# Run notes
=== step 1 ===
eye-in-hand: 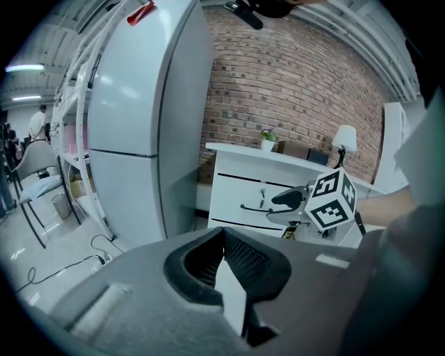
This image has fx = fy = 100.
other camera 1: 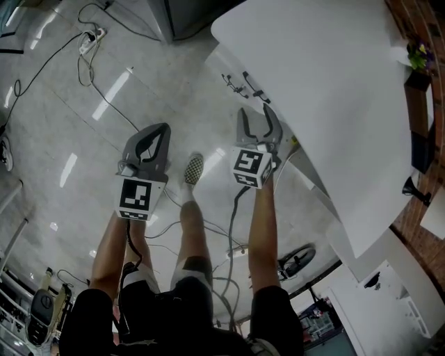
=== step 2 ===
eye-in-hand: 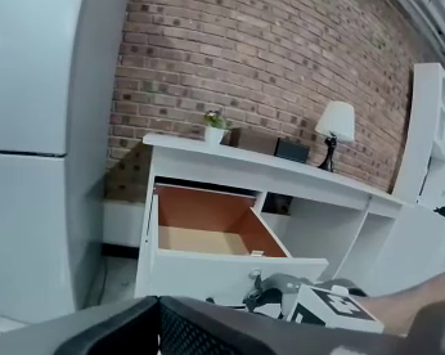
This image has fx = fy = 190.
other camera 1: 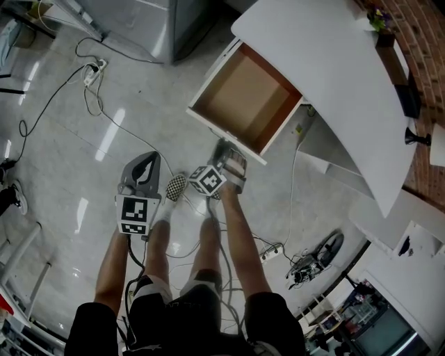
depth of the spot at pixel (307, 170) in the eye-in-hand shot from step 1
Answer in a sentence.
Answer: It's 29.2 cm away.
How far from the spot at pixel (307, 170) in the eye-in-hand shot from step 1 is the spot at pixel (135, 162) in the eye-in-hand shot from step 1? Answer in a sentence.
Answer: My estimate is 57.4 cm.
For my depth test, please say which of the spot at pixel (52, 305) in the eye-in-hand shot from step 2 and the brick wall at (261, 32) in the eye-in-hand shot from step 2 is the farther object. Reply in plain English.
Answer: Probably the brick wall at (261, 32) in the eye-in-hand shot from step 2.
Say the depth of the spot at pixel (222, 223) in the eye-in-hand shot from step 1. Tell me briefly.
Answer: Somewhere near 40.2 cm.
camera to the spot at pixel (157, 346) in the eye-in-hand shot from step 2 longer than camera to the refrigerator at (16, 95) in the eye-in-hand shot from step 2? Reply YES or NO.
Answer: NO
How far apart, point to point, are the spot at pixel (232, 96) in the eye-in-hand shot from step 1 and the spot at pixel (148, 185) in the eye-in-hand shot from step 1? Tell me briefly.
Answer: Estimated: 84.9 cm.
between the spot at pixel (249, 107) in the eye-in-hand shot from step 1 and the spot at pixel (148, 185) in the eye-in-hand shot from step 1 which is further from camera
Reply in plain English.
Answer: Looks like the spot at pixel (249, 107) in the eye-in-hand shot from step 1.
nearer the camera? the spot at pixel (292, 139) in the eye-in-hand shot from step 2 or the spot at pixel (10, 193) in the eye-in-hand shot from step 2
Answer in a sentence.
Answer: It's the spot at pixel (10, 193) in the eye-in-hand shot from step 2.
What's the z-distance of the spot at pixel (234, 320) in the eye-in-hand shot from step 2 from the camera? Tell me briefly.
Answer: Somewhere near 7.5 cm.
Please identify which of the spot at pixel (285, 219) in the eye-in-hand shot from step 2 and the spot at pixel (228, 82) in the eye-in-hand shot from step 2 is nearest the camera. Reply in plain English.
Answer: Going with the spot at pixel (228, 82) in the eye-in-hand shot from step 2.
